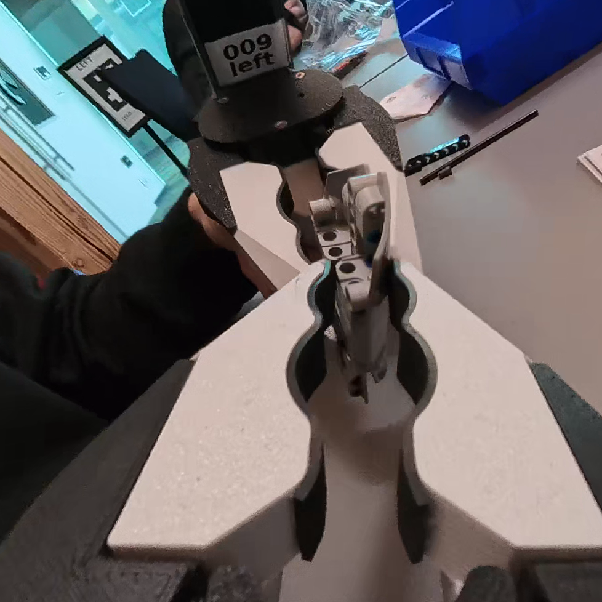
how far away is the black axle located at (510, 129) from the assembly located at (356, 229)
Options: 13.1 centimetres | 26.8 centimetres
26.8 centimetres
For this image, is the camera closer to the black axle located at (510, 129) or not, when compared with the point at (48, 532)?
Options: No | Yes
No
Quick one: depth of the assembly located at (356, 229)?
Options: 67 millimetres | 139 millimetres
139 millimetres
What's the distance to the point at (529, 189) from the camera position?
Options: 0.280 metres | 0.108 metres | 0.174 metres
0.280 metres
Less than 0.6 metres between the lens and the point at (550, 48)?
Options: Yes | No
Yes
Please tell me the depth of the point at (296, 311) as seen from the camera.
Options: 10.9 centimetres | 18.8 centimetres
10.9 centimetres
